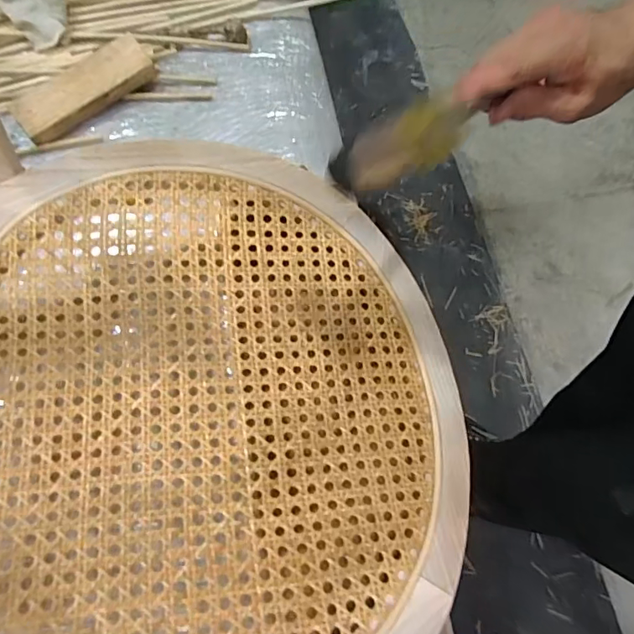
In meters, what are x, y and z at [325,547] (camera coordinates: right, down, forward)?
(0.006, 0.164, 0.346)

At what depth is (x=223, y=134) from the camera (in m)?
0.555

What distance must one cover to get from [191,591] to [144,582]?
0.031m

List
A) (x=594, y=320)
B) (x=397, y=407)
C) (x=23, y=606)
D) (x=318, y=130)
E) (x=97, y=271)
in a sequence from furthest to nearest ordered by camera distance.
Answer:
(x=594, y=320)
(x=318, y=130)
(x=397, y=407)
(x=97, y=271)
(x=23, y=606)

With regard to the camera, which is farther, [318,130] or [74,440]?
[318,130]

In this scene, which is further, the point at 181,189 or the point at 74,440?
the point at 181,189

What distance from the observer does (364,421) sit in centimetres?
39.7

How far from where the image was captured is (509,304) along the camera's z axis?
1.336m

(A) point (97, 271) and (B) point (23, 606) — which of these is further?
(A) point (97, 271)

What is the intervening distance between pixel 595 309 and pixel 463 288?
343 millimetres

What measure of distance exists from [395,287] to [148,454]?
25.7 cm

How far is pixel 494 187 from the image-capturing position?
1439mm

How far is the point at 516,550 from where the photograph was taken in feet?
3.773

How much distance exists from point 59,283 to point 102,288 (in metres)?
0.032

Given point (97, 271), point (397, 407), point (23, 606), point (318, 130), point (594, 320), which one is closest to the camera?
point (23, 606)

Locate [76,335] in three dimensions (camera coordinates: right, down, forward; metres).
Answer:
(-0.185, 0.015, 0.361)

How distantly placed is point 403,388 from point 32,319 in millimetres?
304

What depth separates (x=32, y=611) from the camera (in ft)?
0.965

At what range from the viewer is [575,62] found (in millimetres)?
362

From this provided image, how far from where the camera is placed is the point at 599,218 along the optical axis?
4.751 feet

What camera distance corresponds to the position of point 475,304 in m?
1.329

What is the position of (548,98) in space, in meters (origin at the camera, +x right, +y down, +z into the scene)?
(0.173, -0.164, 0.380)

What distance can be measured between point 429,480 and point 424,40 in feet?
5.327
